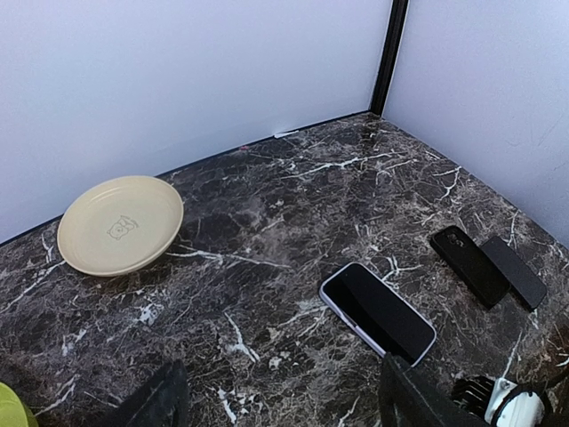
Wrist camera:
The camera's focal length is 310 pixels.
Weighing pixel (500, 186) against the cream plate at (121, 222) for camera distance, the nearer is the cream plate at (121, 222).
The camera sees pixel (97, 357) at a depth of 28 centimetres.
Going straight from pixel (500, 186) to the cream plate at (121, 222) covers 82 centimetres.
Pixel (289, 234) and pixel (405, 217) are 21 centimetres apart.
